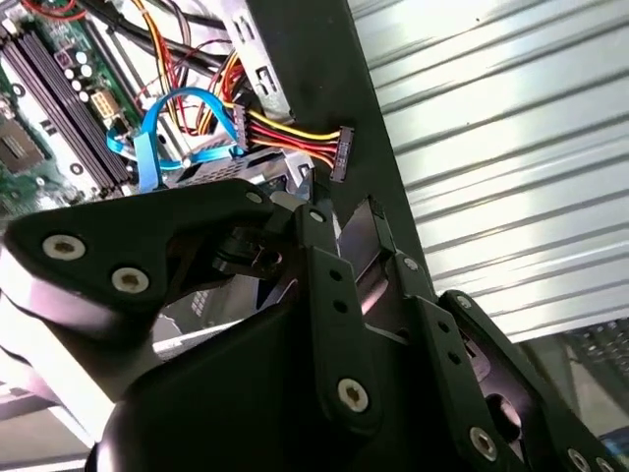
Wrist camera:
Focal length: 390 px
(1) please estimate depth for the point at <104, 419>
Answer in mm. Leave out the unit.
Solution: 61
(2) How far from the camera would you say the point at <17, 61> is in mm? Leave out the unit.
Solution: 299
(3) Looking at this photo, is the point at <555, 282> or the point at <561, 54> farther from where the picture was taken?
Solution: point at <555, 282>
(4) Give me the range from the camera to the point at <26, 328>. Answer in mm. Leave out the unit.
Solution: 68
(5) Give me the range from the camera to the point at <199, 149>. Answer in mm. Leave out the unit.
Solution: 345
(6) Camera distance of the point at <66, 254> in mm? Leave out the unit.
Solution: 68
